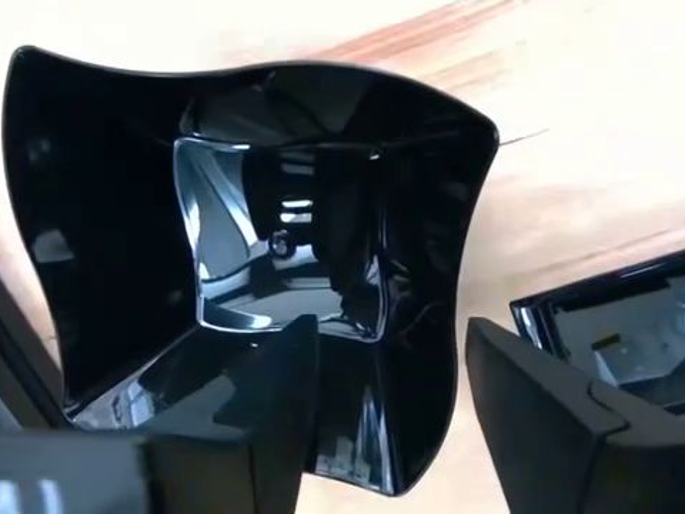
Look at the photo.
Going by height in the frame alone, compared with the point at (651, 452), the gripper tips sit higher.
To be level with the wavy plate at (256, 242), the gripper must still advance 1.3 cm.
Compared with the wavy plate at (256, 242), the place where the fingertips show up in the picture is lower.
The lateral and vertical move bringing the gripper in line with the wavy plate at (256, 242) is 3.6 cm left and 2.0 cm up.
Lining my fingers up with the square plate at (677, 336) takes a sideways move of 6.8 cm right.
